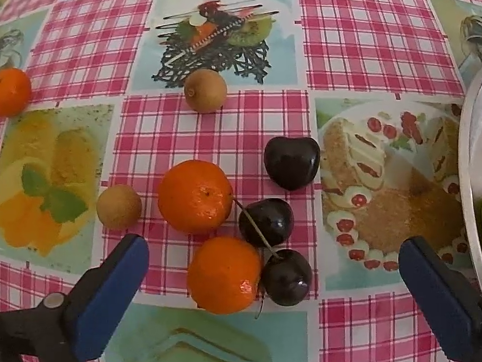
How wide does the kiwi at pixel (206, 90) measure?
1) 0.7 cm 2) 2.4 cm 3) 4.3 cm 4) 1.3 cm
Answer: 2)
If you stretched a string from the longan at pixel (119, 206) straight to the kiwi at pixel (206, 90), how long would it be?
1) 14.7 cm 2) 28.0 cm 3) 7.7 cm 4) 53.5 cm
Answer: 3)
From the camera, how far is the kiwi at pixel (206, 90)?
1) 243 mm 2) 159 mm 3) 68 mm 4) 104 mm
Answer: 2)
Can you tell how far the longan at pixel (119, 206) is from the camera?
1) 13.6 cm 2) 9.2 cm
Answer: 1)
